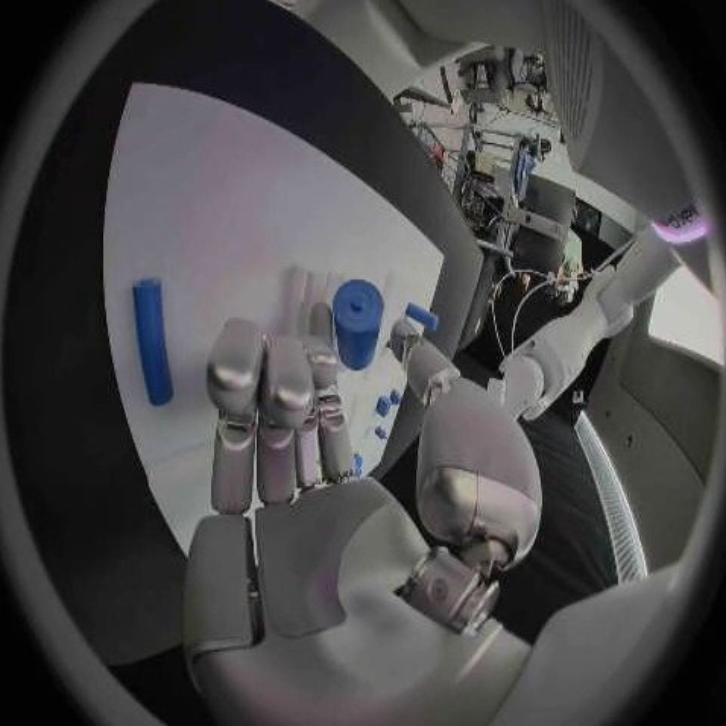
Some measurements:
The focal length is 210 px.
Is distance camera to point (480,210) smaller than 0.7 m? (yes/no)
No.
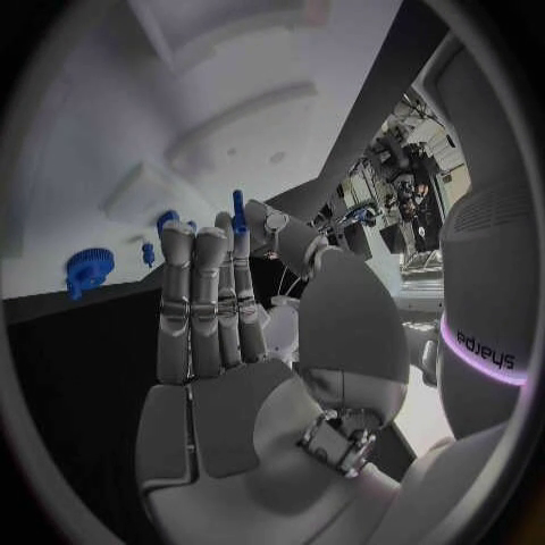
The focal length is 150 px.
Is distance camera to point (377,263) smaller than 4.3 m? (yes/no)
Yes.
